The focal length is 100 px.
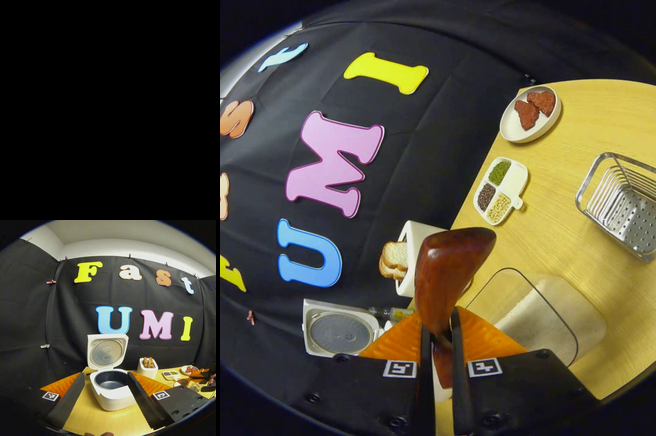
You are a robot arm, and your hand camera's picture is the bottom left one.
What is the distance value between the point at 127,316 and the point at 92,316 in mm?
318

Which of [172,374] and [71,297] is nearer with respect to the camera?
[172,374]

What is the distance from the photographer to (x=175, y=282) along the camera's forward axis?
2.487ft

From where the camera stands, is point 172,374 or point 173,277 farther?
point 173,277

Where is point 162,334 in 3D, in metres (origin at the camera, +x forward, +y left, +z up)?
(0.815, -0.519, -0.064)

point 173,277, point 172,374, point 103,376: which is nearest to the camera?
point 103,376

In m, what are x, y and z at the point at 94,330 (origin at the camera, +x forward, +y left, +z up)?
(0.866, 0.121, -0.026)

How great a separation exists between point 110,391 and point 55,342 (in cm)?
76.0

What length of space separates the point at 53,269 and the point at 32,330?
2.570 feet

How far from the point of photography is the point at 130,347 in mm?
854

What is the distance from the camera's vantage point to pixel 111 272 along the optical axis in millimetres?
817

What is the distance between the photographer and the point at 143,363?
63.5 cm

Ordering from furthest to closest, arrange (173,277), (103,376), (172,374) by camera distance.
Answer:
(173,277)
(172,374)
(103,376)

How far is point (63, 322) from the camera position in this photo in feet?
2.80

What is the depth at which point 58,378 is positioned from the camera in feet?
2.71

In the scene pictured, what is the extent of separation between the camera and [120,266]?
805 millimetres

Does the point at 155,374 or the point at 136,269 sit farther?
the point at 136,269

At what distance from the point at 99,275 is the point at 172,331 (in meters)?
0.97

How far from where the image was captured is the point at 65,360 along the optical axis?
87.2 cm

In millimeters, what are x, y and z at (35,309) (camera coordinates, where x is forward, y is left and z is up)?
(651, 633, 191)

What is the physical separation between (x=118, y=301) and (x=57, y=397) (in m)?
0.87

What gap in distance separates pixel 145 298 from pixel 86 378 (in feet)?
3.09

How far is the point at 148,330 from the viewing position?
832mm
